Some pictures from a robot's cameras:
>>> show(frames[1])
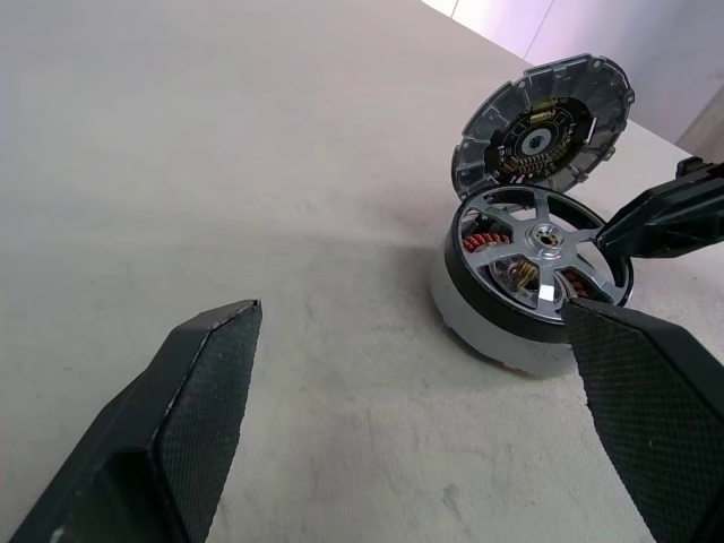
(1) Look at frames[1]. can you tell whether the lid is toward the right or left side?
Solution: right
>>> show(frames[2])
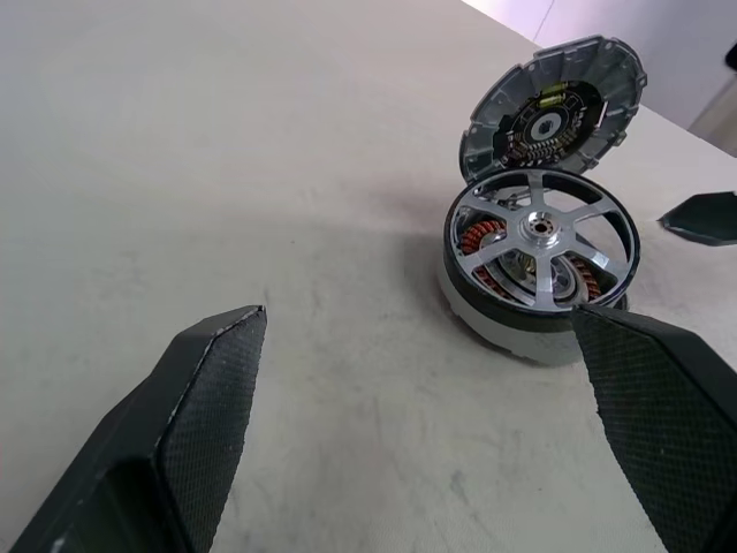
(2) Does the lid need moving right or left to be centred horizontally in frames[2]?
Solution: left
